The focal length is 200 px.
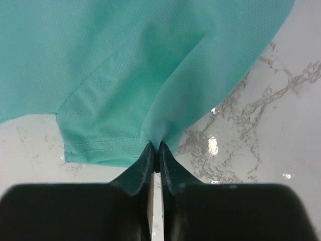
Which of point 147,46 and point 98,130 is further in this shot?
point 98,130

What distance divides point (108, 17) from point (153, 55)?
38 mm

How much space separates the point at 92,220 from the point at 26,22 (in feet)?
0.495

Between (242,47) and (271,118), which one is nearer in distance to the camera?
(242,47)

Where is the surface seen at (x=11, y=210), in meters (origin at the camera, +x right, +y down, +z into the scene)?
(-0.024, 0.015, 0.031)

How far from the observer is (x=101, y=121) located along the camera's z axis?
0.497 feet

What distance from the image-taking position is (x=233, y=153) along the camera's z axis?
0.157 metres

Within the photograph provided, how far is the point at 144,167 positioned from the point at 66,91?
9.2cm

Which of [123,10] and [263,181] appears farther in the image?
[263,181]

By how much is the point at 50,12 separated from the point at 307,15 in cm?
16.1

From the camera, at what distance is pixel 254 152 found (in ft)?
0.507

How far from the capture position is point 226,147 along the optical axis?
0.155 m

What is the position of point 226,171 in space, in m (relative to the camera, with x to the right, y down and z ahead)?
(0.055, 0.041, 0.163)

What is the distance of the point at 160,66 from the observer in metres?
0.135

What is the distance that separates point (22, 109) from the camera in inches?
6.08

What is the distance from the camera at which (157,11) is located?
4.70 inches

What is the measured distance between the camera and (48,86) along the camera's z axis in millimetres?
145

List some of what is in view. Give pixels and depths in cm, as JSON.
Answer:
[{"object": "teal fabric", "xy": [125, 65], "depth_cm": 13.0}]
